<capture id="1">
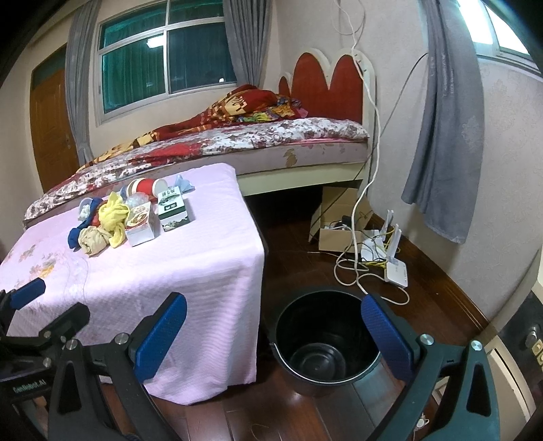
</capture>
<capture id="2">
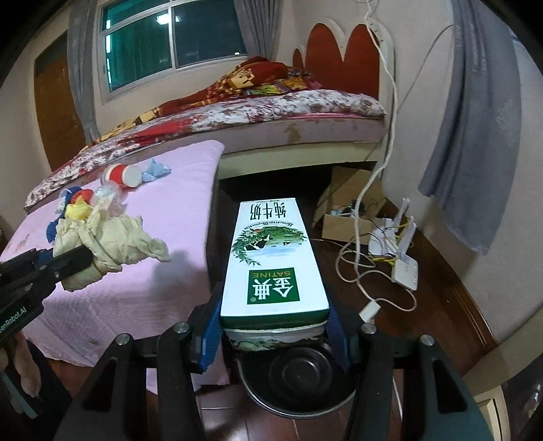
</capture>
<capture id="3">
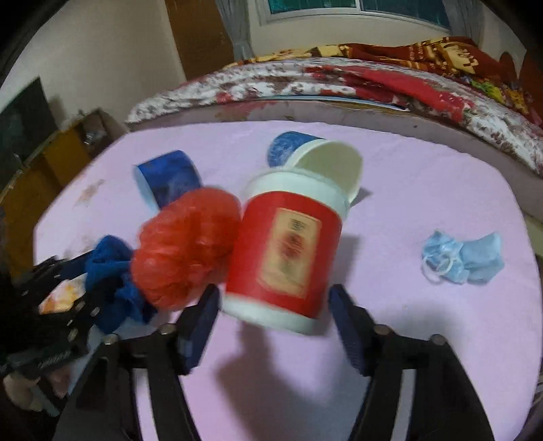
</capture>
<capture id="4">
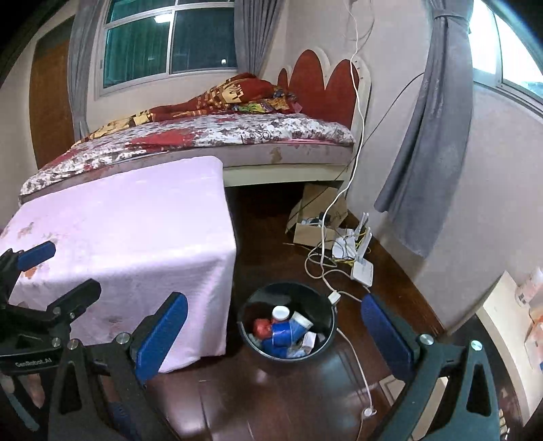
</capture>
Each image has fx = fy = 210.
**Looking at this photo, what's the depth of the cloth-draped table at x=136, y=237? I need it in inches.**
It's 14.6 inches away.

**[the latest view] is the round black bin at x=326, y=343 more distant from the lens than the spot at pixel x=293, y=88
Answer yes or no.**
no

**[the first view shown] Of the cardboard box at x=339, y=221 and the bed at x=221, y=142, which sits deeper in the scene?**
The cardboard box is the more distant one.

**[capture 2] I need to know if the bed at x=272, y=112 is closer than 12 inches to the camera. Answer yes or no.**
no

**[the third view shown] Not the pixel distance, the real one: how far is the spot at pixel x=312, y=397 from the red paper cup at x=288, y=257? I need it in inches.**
It comes to 3.4 inches.

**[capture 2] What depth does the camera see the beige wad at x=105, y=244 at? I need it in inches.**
Looks like 4.9 inches.

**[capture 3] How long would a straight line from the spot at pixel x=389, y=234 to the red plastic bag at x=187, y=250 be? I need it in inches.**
It comes to 6.1 inches.

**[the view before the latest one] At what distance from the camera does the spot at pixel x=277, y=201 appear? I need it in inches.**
It's 4.2 inches away.

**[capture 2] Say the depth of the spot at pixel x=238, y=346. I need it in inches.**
The camera is 4.1 inches from the spot at pixel x=238, y=346.

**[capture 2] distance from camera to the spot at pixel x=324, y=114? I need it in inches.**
Roughly 27.5 inches from the viewpoint.

